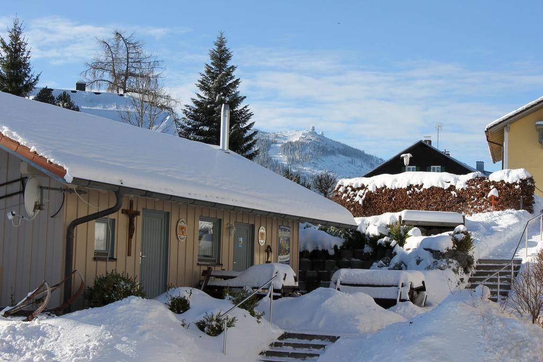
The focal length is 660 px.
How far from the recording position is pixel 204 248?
14.4 meters

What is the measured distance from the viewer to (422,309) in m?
14.0

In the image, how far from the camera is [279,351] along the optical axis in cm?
1044

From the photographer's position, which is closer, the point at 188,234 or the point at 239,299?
the point at 239,299

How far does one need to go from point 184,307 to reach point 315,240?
33.3ft

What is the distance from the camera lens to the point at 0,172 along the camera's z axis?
11.0 metres

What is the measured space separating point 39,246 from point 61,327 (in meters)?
2.44

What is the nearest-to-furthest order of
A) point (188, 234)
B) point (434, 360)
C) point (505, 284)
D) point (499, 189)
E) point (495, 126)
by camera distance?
point (434, 360) < point (188, 234) < point (505, 284) < point (499, 189) < point (495, 126)

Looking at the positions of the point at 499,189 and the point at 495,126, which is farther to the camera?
the point at 495,126

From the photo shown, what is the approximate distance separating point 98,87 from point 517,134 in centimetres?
2496

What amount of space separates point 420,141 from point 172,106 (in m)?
19.3

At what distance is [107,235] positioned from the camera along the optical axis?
11422 millimetres

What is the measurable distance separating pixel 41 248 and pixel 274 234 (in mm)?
7733

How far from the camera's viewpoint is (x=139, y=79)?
3984 centimetres

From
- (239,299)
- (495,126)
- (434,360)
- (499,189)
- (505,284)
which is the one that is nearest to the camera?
(434,360)

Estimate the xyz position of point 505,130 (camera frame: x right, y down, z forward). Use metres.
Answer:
(11.12, -2.42, 31.58)

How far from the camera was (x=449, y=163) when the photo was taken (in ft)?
156

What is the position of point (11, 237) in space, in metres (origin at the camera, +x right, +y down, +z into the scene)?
(-4.23, 0.91, 10.78)

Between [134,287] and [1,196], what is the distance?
2699 millimetres

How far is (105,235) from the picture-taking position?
11.4 metres

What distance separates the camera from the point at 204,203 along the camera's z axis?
1212cm

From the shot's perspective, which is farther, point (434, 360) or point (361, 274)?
point (361, 274)

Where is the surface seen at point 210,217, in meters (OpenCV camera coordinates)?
(-1.31, 0.78, 14.32)
